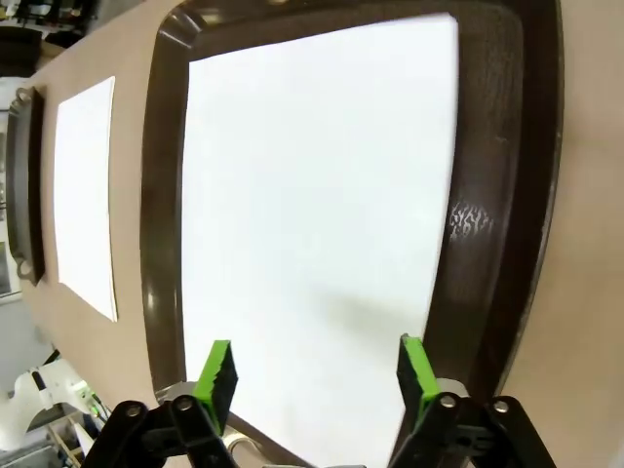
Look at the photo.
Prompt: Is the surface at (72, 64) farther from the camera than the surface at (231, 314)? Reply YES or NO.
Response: YES

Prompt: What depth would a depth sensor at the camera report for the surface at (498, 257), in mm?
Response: 160 millimeters

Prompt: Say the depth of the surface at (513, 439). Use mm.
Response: 75 millimeters

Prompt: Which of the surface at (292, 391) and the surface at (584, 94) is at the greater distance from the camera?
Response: the surface at (292, 391)

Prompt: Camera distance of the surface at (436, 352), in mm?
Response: 183 millimeters

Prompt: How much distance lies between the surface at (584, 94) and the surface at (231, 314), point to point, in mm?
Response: 275 millimeters

